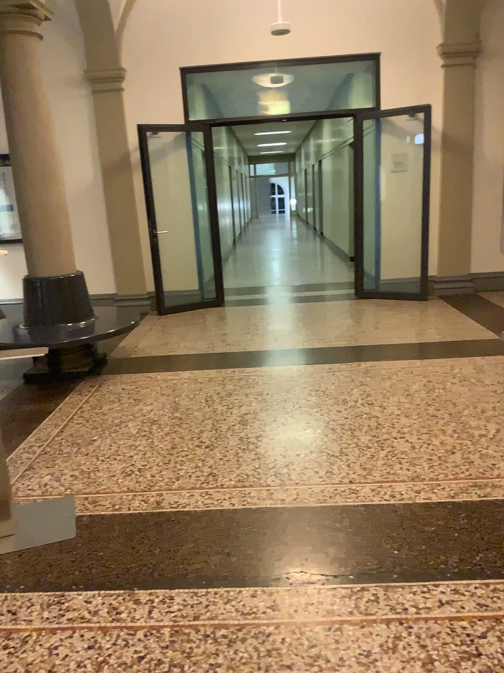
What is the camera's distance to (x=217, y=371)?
4.68 m

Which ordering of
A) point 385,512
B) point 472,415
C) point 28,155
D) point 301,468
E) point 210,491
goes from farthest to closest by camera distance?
point 28,155, point 472,415, point 301,468, point 210,491, point 385,512

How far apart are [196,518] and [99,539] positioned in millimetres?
439

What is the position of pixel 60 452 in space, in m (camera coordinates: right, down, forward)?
(-1.15, 0.74, 3.36)

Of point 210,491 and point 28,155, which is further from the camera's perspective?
point 28,155

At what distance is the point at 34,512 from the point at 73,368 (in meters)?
2.24

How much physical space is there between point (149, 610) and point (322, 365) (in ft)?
9.41

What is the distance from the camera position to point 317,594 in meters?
2.06

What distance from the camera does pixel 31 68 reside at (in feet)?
14.6

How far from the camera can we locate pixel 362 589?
6.77ft

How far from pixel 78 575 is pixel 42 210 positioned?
331 cm

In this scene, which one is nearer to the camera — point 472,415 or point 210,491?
point 210,491

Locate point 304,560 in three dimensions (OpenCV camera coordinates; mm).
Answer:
(216, 928, 2242)

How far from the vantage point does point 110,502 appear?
2775 mm

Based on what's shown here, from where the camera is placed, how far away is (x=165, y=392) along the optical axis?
427 cm

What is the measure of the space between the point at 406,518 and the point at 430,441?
2.64 feet

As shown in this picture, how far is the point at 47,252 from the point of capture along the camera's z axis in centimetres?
474

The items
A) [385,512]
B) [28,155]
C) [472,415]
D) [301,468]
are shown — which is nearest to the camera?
[385,512]

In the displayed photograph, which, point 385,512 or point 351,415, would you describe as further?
point 351,415

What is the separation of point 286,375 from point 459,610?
263 cm

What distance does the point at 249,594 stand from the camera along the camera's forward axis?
208 cm

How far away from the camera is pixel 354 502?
2.64 meters

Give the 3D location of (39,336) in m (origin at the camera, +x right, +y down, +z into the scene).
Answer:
(-1.78, 0.06, 4.68)
